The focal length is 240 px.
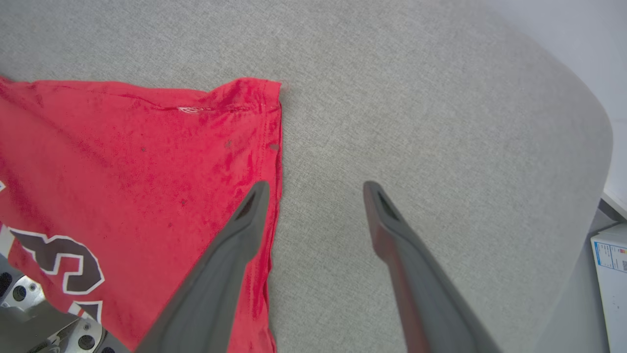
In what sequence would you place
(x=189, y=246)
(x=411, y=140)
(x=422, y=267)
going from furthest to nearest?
(x=411, y=140) > (x=189, y=246) > (x=422, y=267)

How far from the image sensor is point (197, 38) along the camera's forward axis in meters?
0.21

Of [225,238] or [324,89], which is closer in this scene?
[225,238]

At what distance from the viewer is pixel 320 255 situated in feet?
0.72

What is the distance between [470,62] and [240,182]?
0.27 metres

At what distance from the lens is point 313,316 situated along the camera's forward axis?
22.0 centimetres

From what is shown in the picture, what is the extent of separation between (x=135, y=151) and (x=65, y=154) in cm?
6.1

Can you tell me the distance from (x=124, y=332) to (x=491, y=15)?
49.0 cm

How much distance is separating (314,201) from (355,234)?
49 mm

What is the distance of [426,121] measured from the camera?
0.23 m

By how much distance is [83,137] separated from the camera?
19.9 centimetres

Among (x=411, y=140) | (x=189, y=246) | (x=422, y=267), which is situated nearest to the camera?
(x=422, y=267)

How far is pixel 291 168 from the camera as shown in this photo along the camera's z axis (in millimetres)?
217

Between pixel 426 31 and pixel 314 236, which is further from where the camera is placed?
pixel 426 31

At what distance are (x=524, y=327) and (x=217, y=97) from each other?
38.3 centimetres

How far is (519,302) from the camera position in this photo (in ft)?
0.79

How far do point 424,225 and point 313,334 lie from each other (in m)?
0.15

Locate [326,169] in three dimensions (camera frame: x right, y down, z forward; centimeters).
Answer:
(1.4, -0.4, 22.0)

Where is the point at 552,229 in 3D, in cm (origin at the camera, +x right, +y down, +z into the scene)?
(26.1, 6.1, 24.8)

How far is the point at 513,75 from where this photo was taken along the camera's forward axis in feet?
0.85

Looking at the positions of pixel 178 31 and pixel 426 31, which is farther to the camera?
pixel 426 31

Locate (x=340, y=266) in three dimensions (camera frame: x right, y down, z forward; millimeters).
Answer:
(26, 86, 221)

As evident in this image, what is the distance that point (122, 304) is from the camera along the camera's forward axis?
197mm
